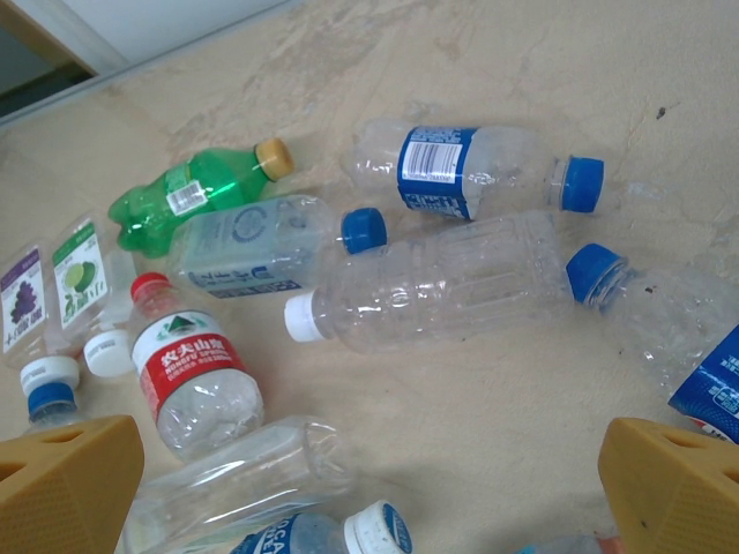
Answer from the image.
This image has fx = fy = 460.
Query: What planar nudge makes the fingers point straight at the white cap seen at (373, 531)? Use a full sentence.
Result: Along its own axes, the gripper should go toward the white cap seen at (373, 531) by 0.002 m right and 0.130 m down.
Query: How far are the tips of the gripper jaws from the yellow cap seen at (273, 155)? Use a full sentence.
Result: Distance from the claw tips to the yellow cap seen at (273, 155) is estimated at 0.293 m.
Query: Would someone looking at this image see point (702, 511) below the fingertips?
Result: Yes.
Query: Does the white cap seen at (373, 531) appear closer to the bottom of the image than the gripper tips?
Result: Yes.
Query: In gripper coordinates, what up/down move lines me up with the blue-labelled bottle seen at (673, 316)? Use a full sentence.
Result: For the arm to point straight at the blue-labelled bottle seen at (673, 316), its up/down shift in the tool frame is 0.029 m down.
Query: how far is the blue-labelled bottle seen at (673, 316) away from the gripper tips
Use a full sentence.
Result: From the fingertips, the distance to the blue-labelled bottle seen at (673, 316) comes to 0.161 m.
